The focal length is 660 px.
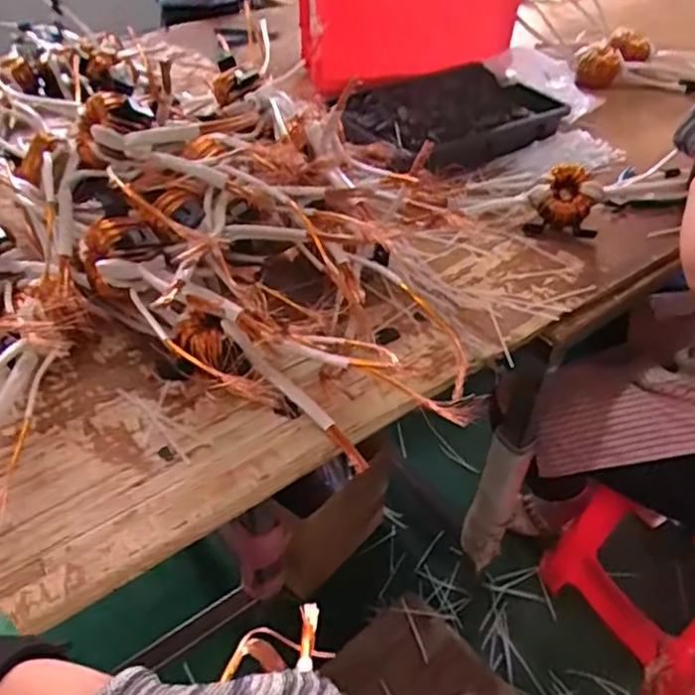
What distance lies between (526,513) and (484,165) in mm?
775

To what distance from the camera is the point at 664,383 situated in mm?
952

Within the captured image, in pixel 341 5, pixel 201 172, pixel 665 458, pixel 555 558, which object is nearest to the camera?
pixel 201 172

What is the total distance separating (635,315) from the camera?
1.137 meters

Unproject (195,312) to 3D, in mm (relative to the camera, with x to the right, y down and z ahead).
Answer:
(-166, -38, 719)

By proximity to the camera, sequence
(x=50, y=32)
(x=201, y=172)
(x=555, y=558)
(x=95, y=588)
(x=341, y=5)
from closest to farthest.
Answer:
(x=95, y=588)
(x=201, y=172)
(x=341, y=5)
(x=555, y=558)
(x=50, y=32)

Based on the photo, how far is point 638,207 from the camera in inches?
41.16

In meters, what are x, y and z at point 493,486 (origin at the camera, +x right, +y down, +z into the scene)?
(0.241, 0.228, 1.083)

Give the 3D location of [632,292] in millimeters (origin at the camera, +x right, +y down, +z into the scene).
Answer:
(394, -76, 910)

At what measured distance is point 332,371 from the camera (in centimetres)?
73.8

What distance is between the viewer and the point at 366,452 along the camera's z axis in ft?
4.031

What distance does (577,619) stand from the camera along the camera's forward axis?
4.277 ft

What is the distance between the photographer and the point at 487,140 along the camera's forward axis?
107.9cm

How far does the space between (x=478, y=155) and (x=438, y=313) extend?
402mm

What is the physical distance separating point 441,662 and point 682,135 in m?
0.900

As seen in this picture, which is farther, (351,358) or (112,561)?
(351,358)

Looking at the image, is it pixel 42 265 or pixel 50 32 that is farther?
pixel 50 32

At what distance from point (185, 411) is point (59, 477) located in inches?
5.45

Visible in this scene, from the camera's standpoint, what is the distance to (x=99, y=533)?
594 mm

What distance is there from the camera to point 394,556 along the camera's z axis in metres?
1.407

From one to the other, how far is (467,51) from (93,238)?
0.906 m

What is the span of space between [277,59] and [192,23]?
0.257 metres

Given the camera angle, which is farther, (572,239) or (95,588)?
(572,239)
